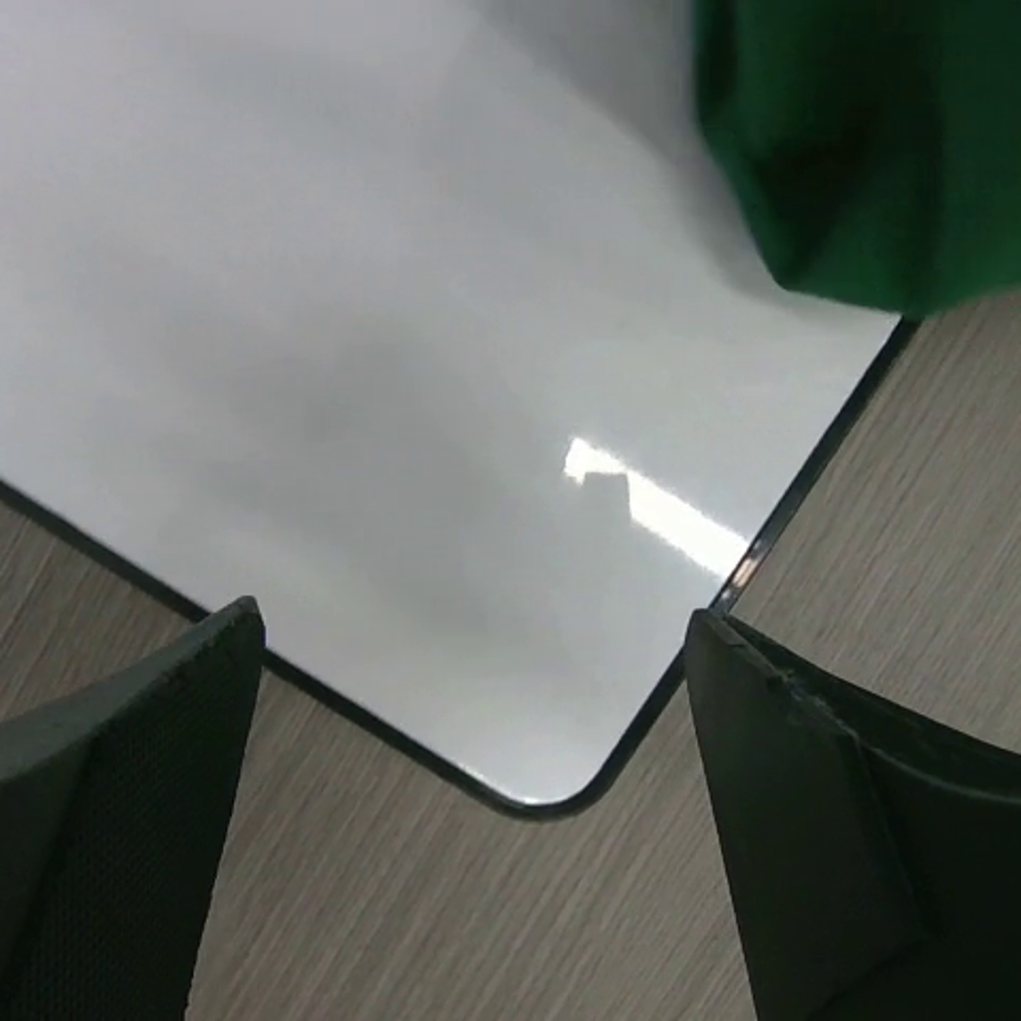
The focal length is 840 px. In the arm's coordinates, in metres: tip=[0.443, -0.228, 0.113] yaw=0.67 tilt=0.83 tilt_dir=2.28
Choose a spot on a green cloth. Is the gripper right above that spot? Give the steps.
Green cloth: pixel (905, 181)
Going straight down, the gripper lands at: (501, 562)
Error right in the image ~ 0.094 m
Error up in the image ~ 0.093 m
Image right, in the arm's axes = (cos(yaw), sin(yaw)) = (cos(0.67), sin(0.67)) = (0.784, 0.621)
Image up, in the arm's axes = (-sin(yaw), cos(yaw)) = (-0.621, 0.784)
Move = error right * image right + error up * image up = 0.094 * (0.784, 0.621) + 0.093 * (-0.621, 0.784) = (0.016, 0.131) m
Target = tip + move = (0.443, -0.228) + (0.016, 0.131) = (0.459, -0.097) m
Distance to move = sqrt(0.016**2 + 0.131**2) = 0.132 m
Lined up (within 0.02 m)? 0.132 >= 0.02, so no
